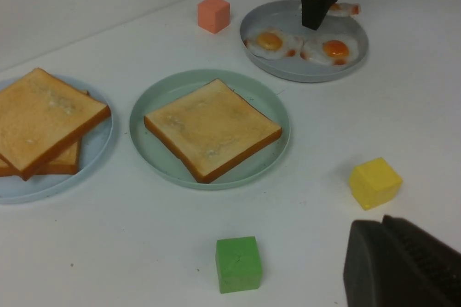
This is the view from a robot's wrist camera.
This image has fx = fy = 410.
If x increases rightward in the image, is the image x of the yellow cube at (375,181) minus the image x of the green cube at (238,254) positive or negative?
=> Positive.
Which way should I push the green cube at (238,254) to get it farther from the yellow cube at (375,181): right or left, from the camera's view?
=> Left.
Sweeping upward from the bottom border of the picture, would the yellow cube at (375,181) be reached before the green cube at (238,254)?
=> No.
